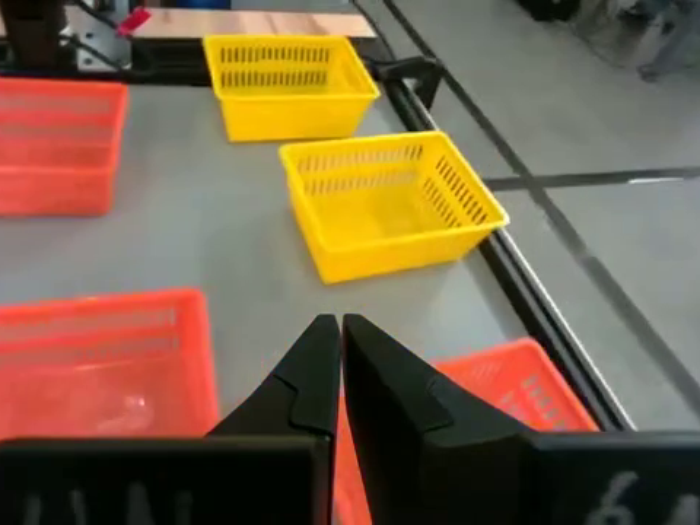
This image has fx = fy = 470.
range to the spot at [543, 168] - 2.1 m
distance from the spot at [500, 73] to the spot at [107, 328] - 2.7 m
the spot at [500, 73] depth - 2.5 m
the spot at [477, 159] camera range - 2.0 m
deeper of the spot at [674, 301] and the spot at [616, 410] - the spot at [674, 301]
